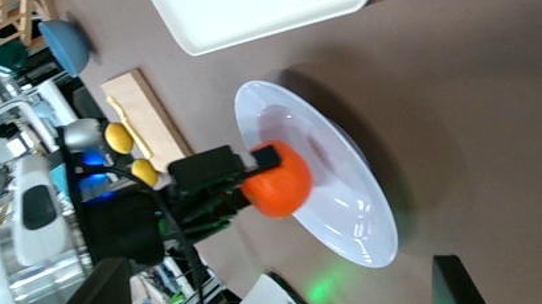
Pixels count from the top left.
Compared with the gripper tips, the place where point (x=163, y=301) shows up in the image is lower.
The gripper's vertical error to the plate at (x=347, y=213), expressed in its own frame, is 12.2cm down.
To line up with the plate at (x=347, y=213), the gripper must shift right.
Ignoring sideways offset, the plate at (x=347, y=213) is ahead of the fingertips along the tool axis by 35.2cm.
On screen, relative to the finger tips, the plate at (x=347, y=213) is higher.
